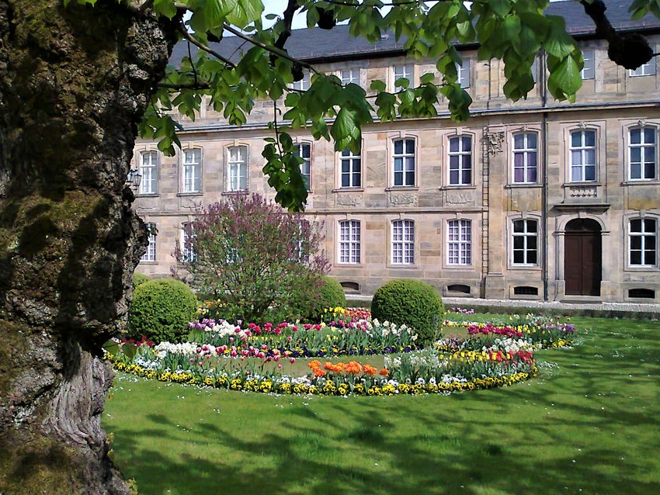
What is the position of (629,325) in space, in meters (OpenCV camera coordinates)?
(7.30, 1.90, 16.16)

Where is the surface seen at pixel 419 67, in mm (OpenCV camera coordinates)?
(3370, -6789, 24683)

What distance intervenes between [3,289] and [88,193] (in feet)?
1.54

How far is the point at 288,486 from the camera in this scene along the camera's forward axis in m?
4.93

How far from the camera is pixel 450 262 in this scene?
2414 cm

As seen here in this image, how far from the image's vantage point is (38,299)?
2.39 m

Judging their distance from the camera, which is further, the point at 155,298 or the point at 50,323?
the point at 155,298

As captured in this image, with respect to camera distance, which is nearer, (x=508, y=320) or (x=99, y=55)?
(x=99, y=55)

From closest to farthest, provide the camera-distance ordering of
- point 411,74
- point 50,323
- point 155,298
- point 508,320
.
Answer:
point 50,323 → point 155,298 → point 508,320 → point 411,74

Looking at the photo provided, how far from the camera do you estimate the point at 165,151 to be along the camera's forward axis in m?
4.98

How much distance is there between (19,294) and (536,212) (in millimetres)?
22618

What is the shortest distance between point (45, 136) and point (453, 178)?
22.8 meters

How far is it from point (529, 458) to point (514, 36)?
14.6 feet

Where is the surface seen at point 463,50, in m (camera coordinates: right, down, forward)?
(4.67, -6.93, 23.04)

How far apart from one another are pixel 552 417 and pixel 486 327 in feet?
21.0

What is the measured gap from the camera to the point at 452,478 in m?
5.22

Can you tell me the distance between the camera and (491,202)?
2375 centimetres

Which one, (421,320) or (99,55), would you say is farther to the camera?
(421,320)

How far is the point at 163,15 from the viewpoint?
2.52 metres

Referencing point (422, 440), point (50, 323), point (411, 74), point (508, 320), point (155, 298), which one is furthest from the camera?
point (411, 74)

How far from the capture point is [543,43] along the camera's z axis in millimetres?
2314

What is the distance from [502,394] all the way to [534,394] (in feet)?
1.40

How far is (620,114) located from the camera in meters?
22.6
